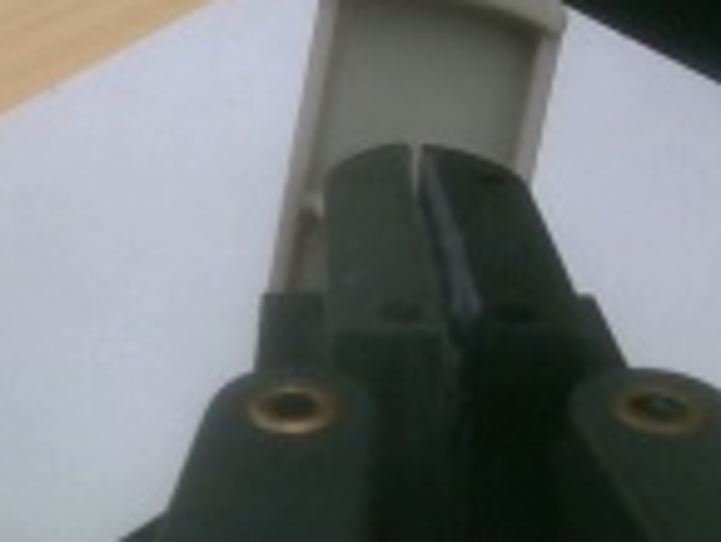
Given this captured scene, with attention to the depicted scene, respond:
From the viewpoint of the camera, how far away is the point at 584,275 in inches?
13.65

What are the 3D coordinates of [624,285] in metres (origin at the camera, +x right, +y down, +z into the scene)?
(0.083, 0.004, 0.348)

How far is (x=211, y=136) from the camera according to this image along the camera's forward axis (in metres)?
0.355

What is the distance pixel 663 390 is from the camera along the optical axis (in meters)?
0.075

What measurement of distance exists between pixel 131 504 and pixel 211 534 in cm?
20.5

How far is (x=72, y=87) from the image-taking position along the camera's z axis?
1.176 ft

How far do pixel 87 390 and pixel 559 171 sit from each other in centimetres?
18.7

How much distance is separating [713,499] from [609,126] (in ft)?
1.173

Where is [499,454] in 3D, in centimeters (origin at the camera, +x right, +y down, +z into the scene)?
(1.0, 1.4, 8.3)

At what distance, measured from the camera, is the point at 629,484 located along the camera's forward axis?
6.7 cm

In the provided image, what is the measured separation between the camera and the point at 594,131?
0.405m

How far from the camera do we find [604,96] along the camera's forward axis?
16.65 inches

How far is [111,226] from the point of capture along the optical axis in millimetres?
317

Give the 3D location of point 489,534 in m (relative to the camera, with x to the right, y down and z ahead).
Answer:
(0.010, 0.020, 0.084)

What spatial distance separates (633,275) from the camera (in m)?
0.353
